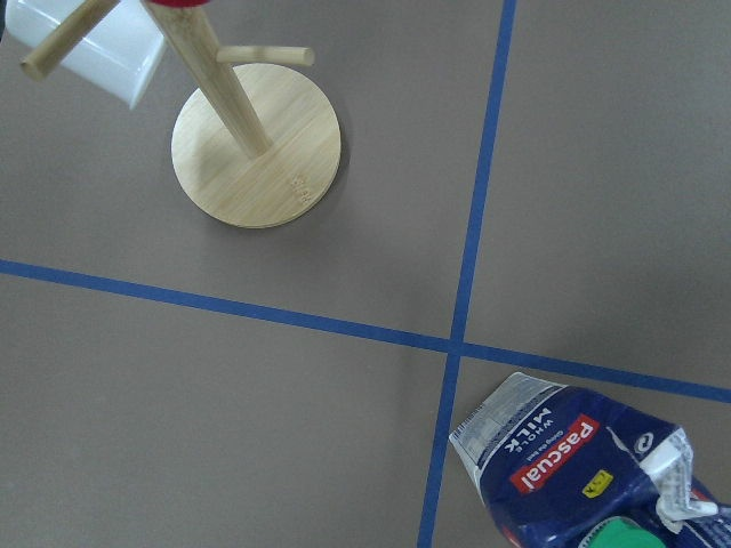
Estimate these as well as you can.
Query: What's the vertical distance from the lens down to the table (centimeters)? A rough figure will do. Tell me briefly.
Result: The lens's height over the table is 39 cm.
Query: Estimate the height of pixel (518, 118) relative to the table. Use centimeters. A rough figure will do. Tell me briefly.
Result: Pixel (518, 118) is 0 cm above the table.
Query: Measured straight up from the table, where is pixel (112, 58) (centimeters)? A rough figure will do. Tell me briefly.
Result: Pixel (112, 58) is 14 cm above the table.
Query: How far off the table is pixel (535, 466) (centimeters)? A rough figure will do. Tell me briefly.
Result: Pixel (535, 466) is 14 cm above the table.
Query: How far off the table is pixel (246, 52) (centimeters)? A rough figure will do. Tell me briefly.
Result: Measured up from the table, pixel (246, 52) is at 15 cm.
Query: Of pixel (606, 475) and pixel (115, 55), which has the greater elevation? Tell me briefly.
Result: The one that's higher is pixel (606, 475).
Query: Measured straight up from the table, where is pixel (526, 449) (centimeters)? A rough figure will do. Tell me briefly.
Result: Pixel (526, 449) is 13 cm above the table.
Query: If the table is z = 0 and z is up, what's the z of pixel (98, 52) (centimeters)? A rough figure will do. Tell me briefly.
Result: Pixel (98, 52) is 14 cm above the table.
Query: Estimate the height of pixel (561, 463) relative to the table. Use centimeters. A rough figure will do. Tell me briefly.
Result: Relative to the table, the height of pixel (561, 463) is 15 cm.
